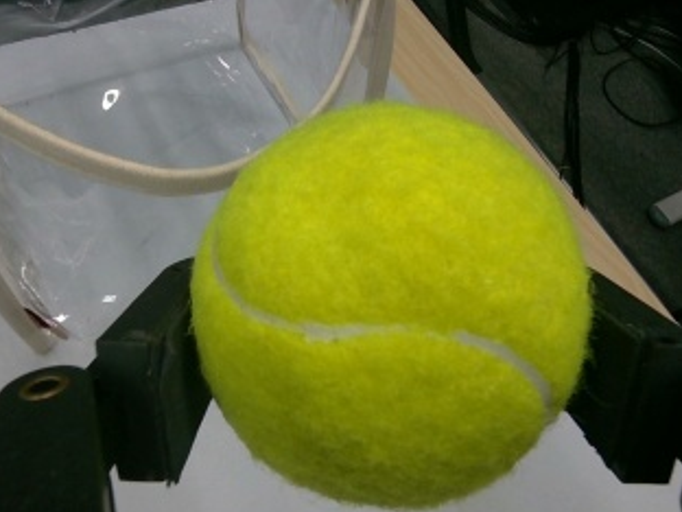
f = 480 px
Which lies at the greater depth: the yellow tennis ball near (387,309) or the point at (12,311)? It would be the point at (12,311).
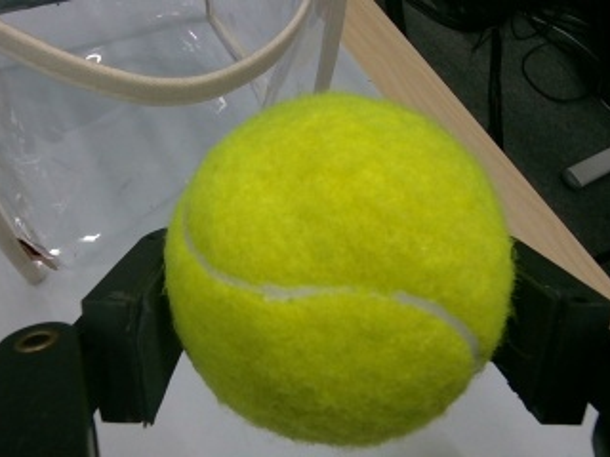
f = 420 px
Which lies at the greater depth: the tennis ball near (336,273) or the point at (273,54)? It would be the point at (273,54).
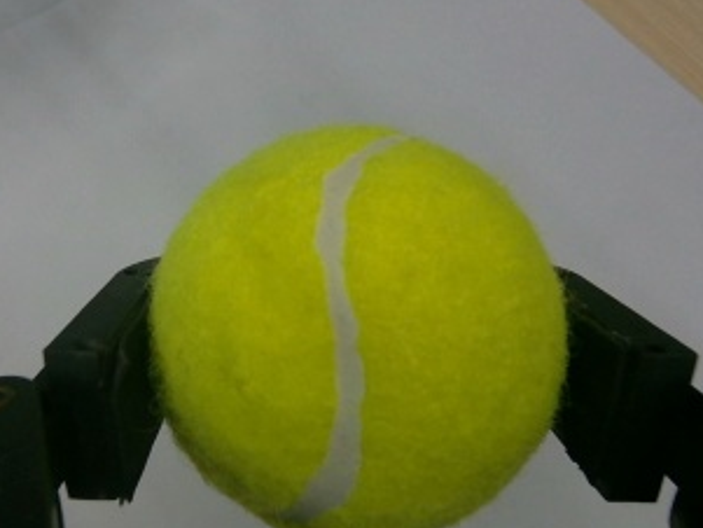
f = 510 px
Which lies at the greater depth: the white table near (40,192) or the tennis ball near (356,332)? It would be the white table.
